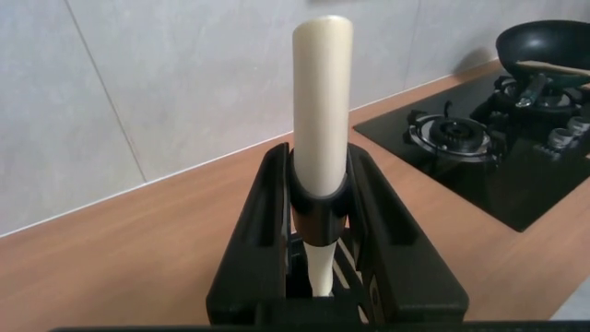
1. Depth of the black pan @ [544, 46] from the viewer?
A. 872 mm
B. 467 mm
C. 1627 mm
A
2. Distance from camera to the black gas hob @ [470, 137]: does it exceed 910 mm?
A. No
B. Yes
A
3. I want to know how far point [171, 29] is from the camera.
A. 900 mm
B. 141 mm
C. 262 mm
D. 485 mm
D
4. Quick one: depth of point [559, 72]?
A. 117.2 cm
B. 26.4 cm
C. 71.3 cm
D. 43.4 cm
C
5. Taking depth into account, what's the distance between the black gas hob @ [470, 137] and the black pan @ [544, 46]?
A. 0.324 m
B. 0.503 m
B
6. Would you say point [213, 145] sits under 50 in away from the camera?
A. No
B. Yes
B
